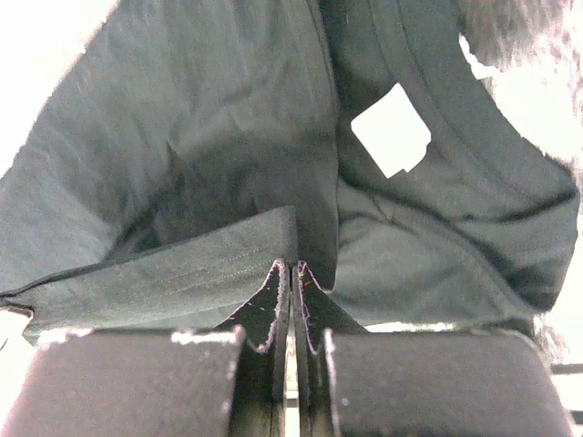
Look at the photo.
Camera distance of the white neck label located at (392, 128)? [meters] Leave out the unit.
0.163

From the spot at (262, 150), how far is the white neck label located at (392, 128)? [meters] Leave out the unit.
0.072

Now find how far the spot at (199, 67) is from the spot at (481, 197). [meters] Leave out the unit.
0.160

